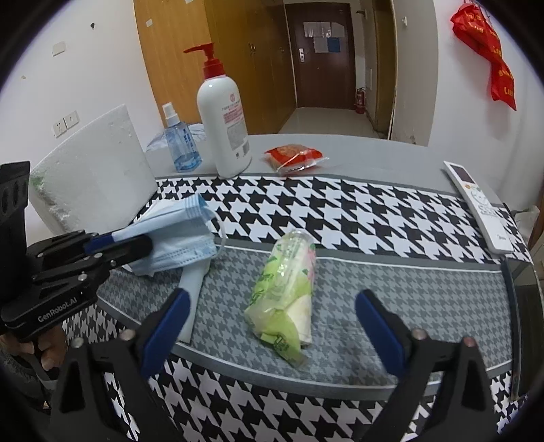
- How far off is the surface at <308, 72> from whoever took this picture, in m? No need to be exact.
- 2.68m
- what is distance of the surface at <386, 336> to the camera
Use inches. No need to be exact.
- 3in
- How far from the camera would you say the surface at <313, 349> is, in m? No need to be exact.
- 0.13m
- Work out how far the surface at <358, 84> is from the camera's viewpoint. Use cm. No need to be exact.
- 259cm
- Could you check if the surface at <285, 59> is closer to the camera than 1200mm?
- no
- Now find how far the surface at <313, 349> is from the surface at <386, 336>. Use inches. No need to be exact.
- 3in
